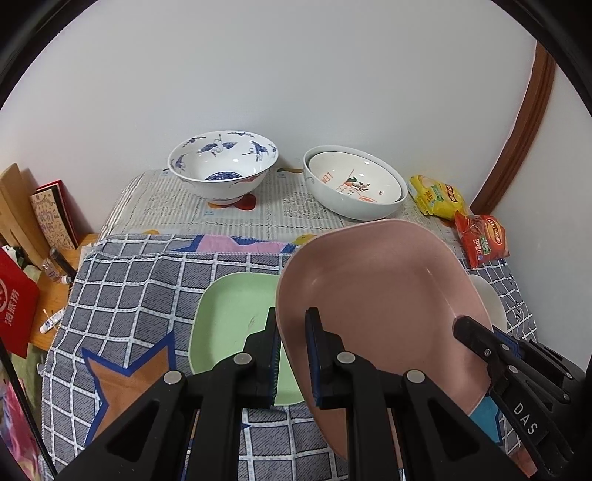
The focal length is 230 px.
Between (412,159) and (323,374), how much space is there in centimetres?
56.0

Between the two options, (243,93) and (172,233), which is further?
(243,93)

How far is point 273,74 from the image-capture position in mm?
310

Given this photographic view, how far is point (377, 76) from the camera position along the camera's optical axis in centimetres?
31.4

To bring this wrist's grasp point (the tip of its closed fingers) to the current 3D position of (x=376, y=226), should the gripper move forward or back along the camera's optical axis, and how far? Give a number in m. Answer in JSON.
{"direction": "forward", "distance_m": 0.019}

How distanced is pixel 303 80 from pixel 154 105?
0.959 ft

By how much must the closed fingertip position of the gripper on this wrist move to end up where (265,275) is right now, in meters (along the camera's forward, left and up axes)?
(0.129, 0.030, 0.015)

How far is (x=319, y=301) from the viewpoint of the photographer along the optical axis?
0.137m

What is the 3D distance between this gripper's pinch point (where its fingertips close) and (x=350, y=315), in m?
0.037

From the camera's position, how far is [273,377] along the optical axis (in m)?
0.073

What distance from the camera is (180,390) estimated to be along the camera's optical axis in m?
0.059

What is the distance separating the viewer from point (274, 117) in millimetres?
378

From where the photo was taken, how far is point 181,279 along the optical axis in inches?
10.14

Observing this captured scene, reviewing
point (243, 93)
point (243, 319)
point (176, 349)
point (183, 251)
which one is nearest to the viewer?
point (176, 349)

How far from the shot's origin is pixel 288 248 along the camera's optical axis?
30.9 centimetres

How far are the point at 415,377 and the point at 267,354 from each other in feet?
0.186

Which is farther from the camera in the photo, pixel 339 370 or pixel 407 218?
pixel 407 218

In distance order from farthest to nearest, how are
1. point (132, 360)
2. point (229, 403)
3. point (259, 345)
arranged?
point (132, 360)
point (259, 345)
point (229, 403)

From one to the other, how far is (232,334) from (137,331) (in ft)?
0.354

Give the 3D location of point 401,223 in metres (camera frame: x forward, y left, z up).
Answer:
(0.151, -0.079, 0.025)

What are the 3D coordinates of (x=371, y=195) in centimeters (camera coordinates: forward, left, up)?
(42.1, -15.6, 12.2)

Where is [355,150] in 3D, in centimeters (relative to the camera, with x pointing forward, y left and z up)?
(43.0, -13.3, 22.7)

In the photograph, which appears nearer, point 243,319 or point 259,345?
point 259,345

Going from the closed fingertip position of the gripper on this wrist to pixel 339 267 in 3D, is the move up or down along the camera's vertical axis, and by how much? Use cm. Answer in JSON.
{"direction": "up", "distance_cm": 2.8}

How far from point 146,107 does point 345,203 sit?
1.404ft

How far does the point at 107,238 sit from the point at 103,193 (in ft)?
0.924

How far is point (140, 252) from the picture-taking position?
0.897ft
